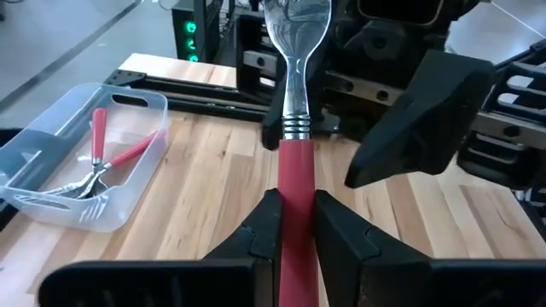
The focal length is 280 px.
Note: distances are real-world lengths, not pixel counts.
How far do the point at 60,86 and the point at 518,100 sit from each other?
2.408 meters

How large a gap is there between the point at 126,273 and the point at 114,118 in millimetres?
503

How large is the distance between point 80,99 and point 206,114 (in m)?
0.193

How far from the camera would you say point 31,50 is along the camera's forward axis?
2144mm

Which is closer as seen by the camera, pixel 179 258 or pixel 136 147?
pixel 179 258

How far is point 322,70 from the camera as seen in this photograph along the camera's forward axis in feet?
0.500

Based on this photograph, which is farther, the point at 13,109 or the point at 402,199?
the point at 13,109

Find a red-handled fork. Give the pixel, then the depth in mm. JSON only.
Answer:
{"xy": [297, 128], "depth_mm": 98}

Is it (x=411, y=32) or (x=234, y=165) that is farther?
(x=234, y=165)

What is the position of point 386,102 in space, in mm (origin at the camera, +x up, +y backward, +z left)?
(30, -157, -63)

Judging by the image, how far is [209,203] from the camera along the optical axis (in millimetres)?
384

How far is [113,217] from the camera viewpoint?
32.7 cm

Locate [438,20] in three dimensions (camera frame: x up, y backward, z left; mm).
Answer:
(71, -142, -86)

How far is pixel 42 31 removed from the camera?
2369mm

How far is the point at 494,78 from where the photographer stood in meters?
0.114

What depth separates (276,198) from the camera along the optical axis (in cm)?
9.6

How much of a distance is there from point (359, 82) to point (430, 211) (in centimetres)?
34.4

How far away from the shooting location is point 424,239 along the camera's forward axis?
383mm
